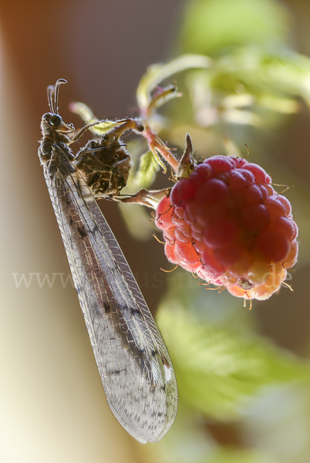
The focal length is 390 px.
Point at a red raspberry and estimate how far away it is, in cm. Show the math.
Location: (230, 227)
Edge pixels: (181, 179), (283, 279)
Size in the image = sqrt((283 - 181)^2 + (279 - 179)^2) = 143 px
Real size ≈ 1.4 cm
Depth = focal length * real size / size in the image = 390 * 1.4 / 143 = 3.8 cm
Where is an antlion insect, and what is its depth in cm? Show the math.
Location: (106, 277)
Edge pixels: (57, 82), (153, 441)
Size in the image = sqrt((153 - 57)^2 + (441 - 82)^2) = 372 px
Real size ≈ 4.7 cm
Depth = focal length * real size / size in the image = 390 * 4.7 / 372 = 4.9 cm
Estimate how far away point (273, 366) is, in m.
0.067
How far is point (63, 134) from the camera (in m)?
0.052
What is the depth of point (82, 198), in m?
0.050
